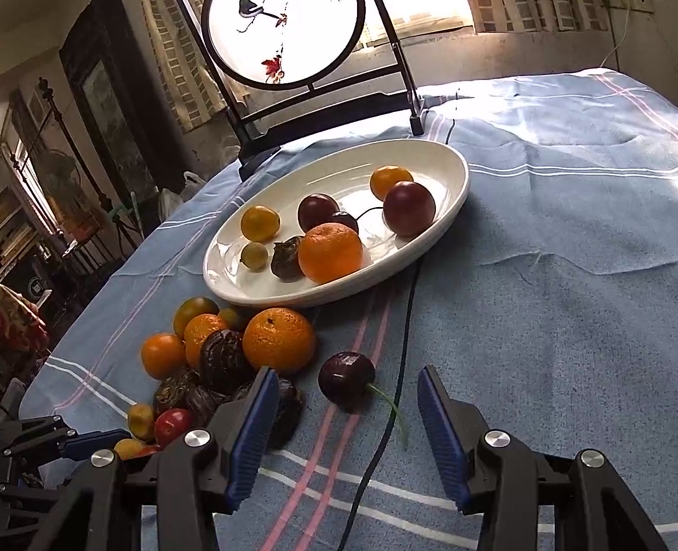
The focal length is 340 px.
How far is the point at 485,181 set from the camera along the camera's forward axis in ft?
0.957

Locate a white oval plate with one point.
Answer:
(457, 178)

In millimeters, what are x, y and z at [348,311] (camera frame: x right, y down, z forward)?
(6, 25, 228)

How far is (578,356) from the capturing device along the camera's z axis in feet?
0.434

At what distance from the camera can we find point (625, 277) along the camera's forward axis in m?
0.147

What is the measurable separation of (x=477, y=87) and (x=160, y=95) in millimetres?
1604

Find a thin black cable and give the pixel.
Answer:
(406, 332)

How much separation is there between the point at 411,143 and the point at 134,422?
364 millimetres

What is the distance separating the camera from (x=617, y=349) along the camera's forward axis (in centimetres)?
12.1

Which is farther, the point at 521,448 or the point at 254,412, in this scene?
the point at 254,412

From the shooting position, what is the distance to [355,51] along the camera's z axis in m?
1.074

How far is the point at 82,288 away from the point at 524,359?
3.905 meters

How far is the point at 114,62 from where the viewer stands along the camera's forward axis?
1158 millimetres

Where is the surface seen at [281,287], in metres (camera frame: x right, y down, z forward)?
(-0.046, 0.010, 0.269)

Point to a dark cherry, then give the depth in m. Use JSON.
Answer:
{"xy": [345, 379], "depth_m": 0.159}

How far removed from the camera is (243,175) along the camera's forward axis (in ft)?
2.062

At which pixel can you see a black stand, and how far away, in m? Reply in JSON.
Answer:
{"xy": [287, 14], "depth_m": 0.455}

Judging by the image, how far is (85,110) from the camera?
1423 millimetres

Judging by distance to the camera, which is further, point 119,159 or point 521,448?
point 119,159

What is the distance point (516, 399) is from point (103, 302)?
1.801 ft

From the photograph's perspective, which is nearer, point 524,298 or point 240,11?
point 524,298
